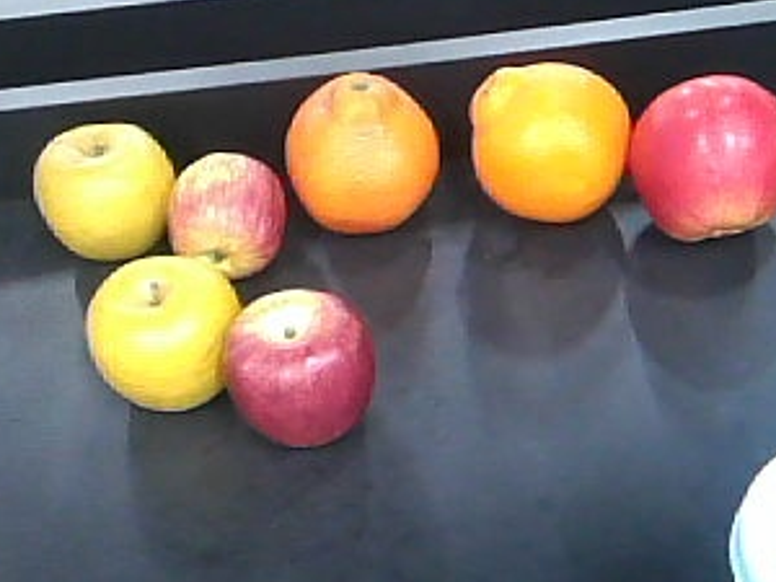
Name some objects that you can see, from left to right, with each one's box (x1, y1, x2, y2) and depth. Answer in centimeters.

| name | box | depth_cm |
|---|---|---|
| yellow apple | [34, 122, 176, 261] | 72.7 |
| yellow apple | [85, 256, 241, 411] | 64.6 |
| red apple | [168, 153, 287, 279] | 71.5 |
| red apple | [228, 290, 375, 447] | 62.2 |
| orange fruit | [285, 72, 440, 233] | 72.5 |
| orange fruit | [471, 62, 631, 222] | 71.7 |

